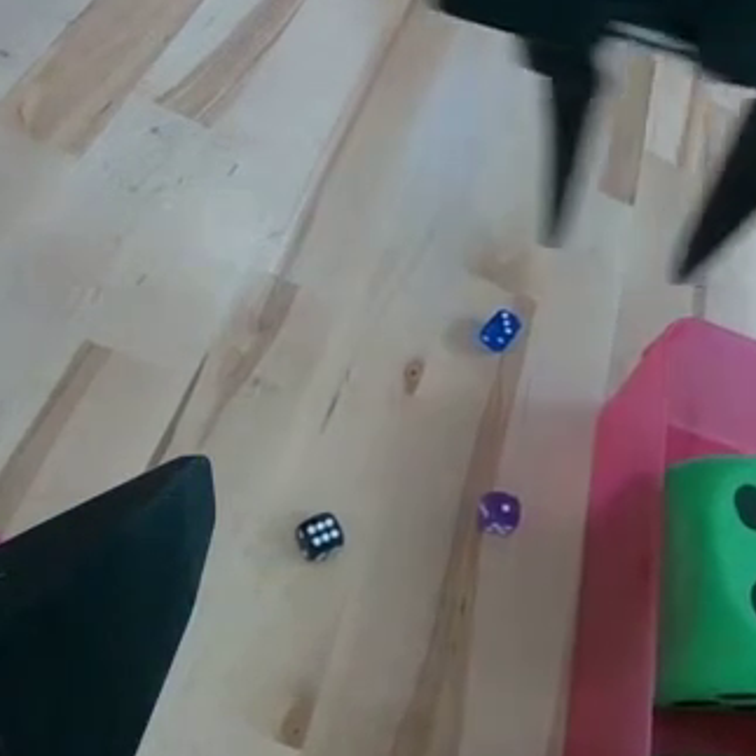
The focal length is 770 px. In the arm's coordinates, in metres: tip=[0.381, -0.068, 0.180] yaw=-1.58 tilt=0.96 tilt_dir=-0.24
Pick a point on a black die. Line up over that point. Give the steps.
Black die: pixel (317, 534)
Going straight down, the gripper lands at: (300, 703)
Gap right in the picture ≈ -0.001 m
Gap up in the picture ≈ 0.055 m
Picture right, in the arm's axes = (cos(yaw), sin(yaw)) = (cos(-1.58), sin(-1.58)) = (-0.009, -1.000)
Picture up, in the arm's axes = (-sin(yaw), cos(yaw)) = (1.000, -0.009)
Move = gap right × picture right + gap up × picture up = -0.001 × (-0.009, -1.000) + 0.055 × (1.000, -0.009) = (0.055, 0.001) m
New position = tip + move = (0.381, -0.068) + (0.055, 0.001) = (0.436, -0.067) m
Distance to move = √(0.055² + 0.001²) = 0.055 m
Lined up before moving (within 0.02 m)? 0.055 ≥ 0.02, so no
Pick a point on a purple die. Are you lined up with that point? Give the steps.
Purple die: pixel (499, 511)
Going straight down, the gripper lands at: (300, 703)
Gap right in the picture ≈ 0.072 m
Gap up in the picture ≈ 0.074 m
Picture right, in the arm's axes = (cos(yaw), sin(yaw)) = (cos(-1.58), sin(-1.58)) = (-0.009, -1.000)
Picture up, in the arm's axes = (-sin(yaw), cos(yaw)) = (1.000, -0.009)
Move = gap right × picture right + gap up × picture up = 0.072 × (-0.009, -1.000) + 0.074 × (1.000, -0.009) = (0.073, -0.073) m
New position = tip + move = (0.381, -0.068) + (0.073, -0.073) = (0.454, -0.141) m
Distance to move = √(0.073² + (-0.073)²) = 0.103 m
Lined up (within 0.02 m)? 0.103 ≥ 0.02, so no
